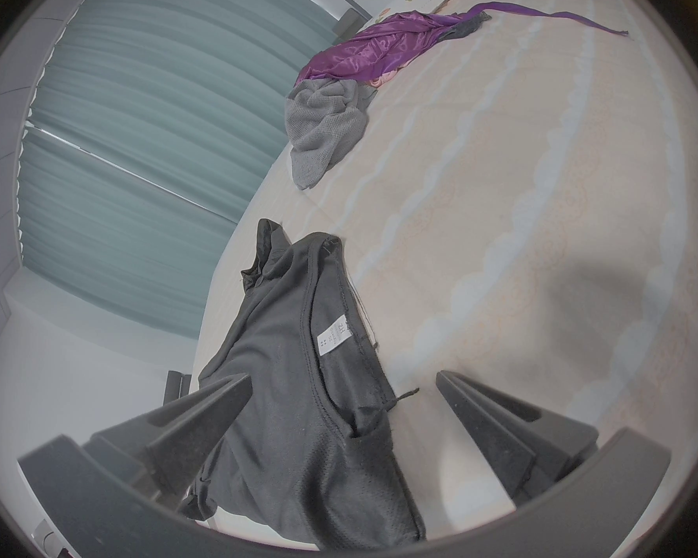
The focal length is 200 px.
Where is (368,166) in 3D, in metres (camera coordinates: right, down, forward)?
(0.023, -0.127, 0.211)

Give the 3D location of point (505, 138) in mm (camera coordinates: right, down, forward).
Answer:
(107, -94, 99)

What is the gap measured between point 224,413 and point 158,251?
203.7 centimetres

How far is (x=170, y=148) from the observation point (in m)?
0.93

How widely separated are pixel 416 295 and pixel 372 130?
24.6 cm

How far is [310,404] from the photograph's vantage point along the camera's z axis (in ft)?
0.45

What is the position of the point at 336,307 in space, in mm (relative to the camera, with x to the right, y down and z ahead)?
(-10, 23, 165)

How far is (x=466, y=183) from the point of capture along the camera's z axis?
11.6 cm

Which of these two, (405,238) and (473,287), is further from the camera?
(405,238)

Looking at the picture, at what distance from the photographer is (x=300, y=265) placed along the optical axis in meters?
0.20

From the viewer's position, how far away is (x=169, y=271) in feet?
4.81

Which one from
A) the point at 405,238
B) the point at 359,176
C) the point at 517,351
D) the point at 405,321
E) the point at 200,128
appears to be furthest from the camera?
the point at 200,128

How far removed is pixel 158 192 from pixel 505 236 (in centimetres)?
187.8

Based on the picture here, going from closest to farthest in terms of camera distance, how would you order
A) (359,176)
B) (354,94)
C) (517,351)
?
(517,351) < (359,176) < (354,94)

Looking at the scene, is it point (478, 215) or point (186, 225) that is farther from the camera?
point (186, 225)

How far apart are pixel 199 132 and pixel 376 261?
161.0cm

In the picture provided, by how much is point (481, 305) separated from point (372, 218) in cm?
11.6

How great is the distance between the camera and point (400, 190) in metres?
0.16

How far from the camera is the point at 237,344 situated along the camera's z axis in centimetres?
29.9

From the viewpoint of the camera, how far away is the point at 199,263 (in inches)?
60.62

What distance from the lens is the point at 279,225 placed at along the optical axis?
36.0cm

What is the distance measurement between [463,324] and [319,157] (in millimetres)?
286

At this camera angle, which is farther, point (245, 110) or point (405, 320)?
point (245, 110)
